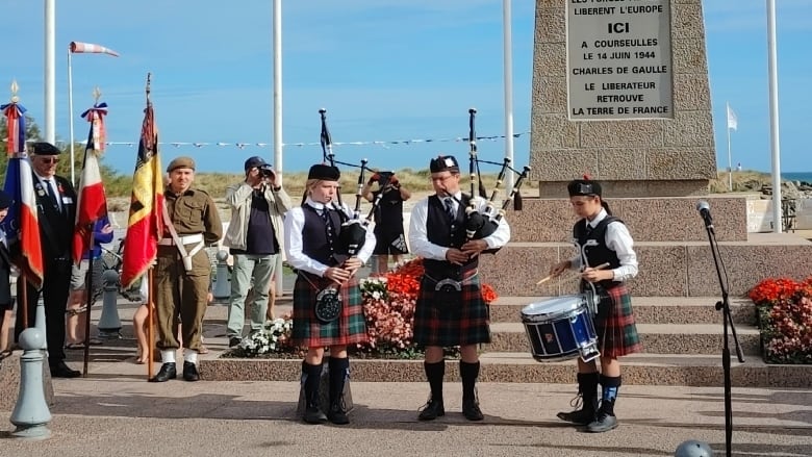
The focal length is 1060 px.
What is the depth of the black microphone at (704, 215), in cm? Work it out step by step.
Opposite edges: (701, 199), (707, 227)
Physical span across the view ≈ 14.1 cm
Span in pixels = sqrt((707 - 701)^2 + (227 - 199)^2) = 29 px
Depth = focal length * physical span / span in pixels = 1060 * 14.1 / 29 = 515.4 cm
